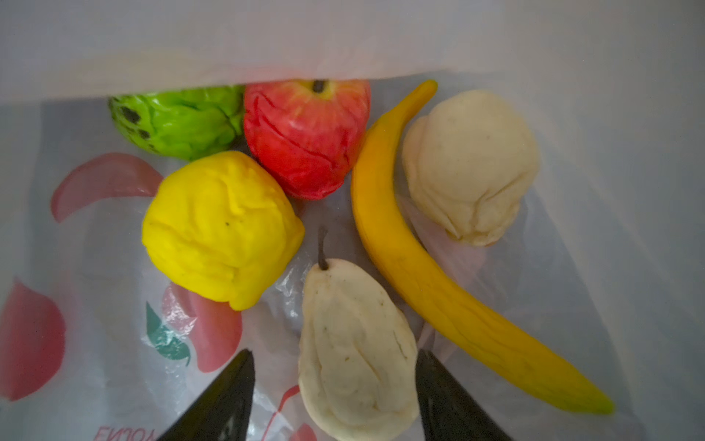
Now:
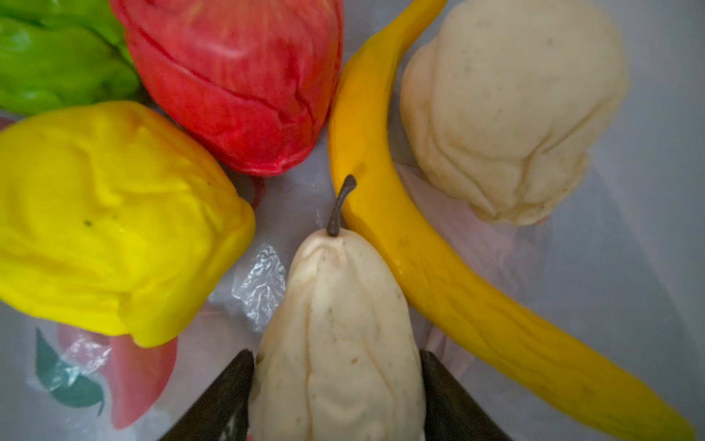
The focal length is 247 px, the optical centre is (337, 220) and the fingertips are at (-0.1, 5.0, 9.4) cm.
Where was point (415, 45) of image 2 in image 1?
[413, 119]
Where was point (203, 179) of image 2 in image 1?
[282, 201]
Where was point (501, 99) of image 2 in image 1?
[458, 166]
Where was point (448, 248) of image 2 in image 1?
[433, 263]
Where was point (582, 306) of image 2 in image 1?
[540, 312]
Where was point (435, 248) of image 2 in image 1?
[423, 263]
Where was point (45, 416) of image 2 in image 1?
[152, 363]
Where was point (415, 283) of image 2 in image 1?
[410, 288]
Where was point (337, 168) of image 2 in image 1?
[356, 199]
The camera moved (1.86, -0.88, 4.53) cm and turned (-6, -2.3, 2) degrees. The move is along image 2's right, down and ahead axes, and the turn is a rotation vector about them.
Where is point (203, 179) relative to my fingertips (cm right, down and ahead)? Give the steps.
In image 1: (282, 201)
Lens distortion: small
Without the rotation = (282, 201) rotated by (6, 2.3, -2) degrees = (291, 177)
Shift in x = 291 − 203 = 88 px
Pixels from centre = 291 − 337 = -46 px
Depth = (focal length × move right − pixels from centre × move ahead) ÷ shift = (247 × 1.86 − (-46) × 4.53) ÷ 88 = (459.42 − (-208.38)) ÷ 88 = 667.8 ÷ 88 = 7.6 cm
Right of the camera = (x − centre x) × depth ÷ focal length = (203 − 337) × 7.6 ÷ 247 = -4.1 cm
Down from the camera = (y − centre y) × depth ÷ focal length = (179 − 220) × 7.6 ÷ 247 = -1.3 cm
Offset = (right, down, depth) − fingertips = (-4.1, -1.3, 7.6) − (-0.1, 5.0, 9.4) = (-4.0, -6.3, -1.8) cm
Would the fingertips close on that exact spot? no
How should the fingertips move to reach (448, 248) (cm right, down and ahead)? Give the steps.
In image 1: (433, 263)
Lens distortion: small, but non-square pixels can throw off triangulation
Estimated depth ≈ 10.4 cm
Right of the camera = (x − centre x) × depth ÷ focal length = (448 − 337) × 10.4 ÷ 247 = 4.7 cm
Down from the camera = (y − centre y) × depth ÷ focal length = (248 − 220) × 10.4 ÷ 247 = 1.2 cm
Offset = (right, down, depth) − fingertips = (4.7, 1.2, 10.4) − (-0.1, 5.0, 9.4) = (4.8, -3.8, 1.0) cm
Would the fingertips close on that exact spot? no
